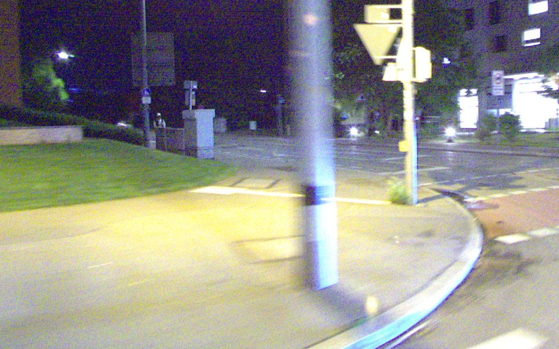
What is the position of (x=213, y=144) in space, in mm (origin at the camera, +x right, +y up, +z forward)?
(-2574, 1157, 18587)

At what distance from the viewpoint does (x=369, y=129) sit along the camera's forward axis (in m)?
39.3

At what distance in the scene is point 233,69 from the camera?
54520mm

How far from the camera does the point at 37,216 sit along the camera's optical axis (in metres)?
6.97

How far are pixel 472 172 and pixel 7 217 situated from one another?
11.5 meters

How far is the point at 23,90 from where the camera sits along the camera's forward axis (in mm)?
45297

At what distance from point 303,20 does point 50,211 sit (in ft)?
17.1

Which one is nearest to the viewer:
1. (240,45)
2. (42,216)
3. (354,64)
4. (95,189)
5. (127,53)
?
(42,216)

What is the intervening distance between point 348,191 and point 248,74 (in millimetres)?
45457

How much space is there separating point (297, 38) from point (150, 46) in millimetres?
20687

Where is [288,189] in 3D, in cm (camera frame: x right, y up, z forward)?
(20, -29, 992)

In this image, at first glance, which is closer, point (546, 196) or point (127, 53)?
point (546, 196)

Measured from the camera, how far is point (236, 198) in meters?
8.47

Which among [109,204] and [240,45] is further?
[240,45]

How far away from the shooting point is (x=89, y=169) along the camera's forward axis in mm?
10035

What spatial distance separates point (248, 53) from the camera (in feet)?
169

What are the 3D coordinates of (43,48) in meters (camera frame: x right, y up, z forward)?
(-22.87, 11.86, 46.36)

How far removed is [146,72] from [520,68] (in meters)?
24.6

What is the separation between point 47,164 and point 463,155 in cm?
1493

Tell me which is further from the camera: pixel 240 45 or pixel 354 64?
pixel 240 45

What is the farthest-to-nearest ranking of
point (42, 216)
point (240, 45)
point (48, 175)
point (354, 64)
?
1. point (240, 45)
2. point (354, 64)
3. point (48, 175)
4. point (42, 216)

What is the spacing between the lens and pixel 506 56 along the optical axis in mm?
34725

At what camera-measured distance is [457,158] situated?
17.6m
